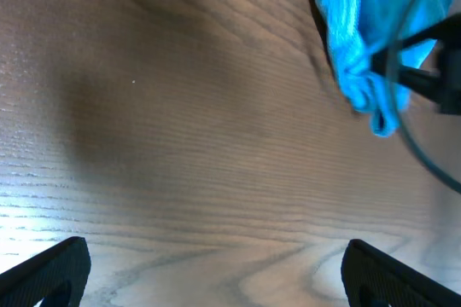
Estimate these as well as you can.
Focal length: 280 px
Prompt: To grab the cloth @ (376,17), do I steer left or right?
Response: Right

Prompt: How far in front of the tool tip does the cloth sit along the gripper's pointing direction, ignoring sideways offset? A rough figure will do.
Response: 230 mm

